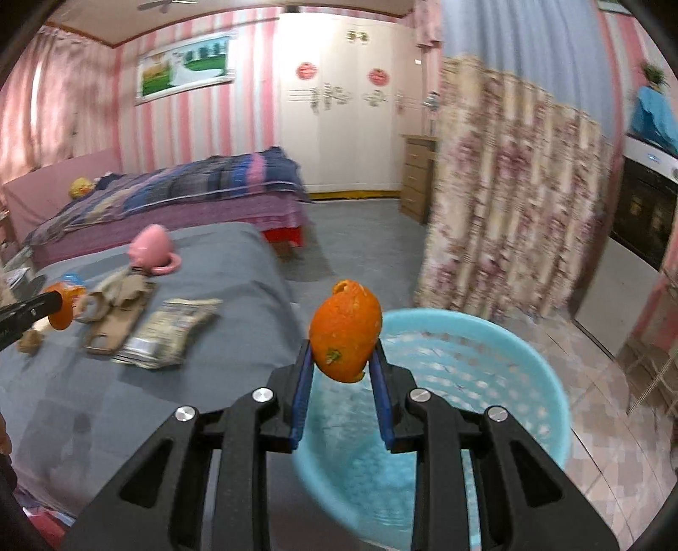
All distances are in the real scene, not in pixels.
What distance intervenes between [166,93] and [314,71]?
1.837 m

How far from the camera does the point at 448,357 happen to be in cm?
29.3

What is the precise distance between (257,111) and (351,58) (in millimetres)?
1256

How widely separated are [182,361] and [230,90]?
326.8 centimetres

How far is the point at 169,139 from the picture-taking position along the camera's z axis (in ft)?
7.720

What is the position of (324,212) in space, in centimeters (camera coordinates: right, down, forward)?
(-13.3, -59.0, 229.3)

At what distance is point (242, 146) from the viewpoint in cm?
268.7

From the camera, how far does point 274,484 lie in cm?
13.4

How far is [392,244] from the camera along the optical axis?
1.715 m

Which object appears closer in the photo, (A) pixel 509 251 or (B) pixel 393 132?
(A) pixel 509 251

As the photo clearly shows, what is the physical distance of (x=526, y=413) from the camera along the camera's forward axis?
0.647ft

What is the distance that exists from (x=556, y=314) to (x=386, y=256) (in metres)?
1.057

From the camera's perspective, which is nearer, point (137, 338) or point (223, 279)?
point (137, 338)

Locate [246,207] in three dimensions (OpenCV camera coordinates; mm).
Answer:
(-451, -347, 1183)

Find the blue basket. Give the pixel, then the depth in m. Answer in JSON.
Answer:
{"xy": [530, 352], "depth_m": 0.212}

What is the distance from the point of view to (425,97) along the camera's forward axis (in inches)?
90.29

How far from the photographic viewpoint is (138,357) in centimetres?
20.0

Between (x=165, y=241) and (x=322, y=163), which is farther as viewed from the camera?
(x=322, y=163)

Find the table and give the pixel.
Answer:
[127,403]
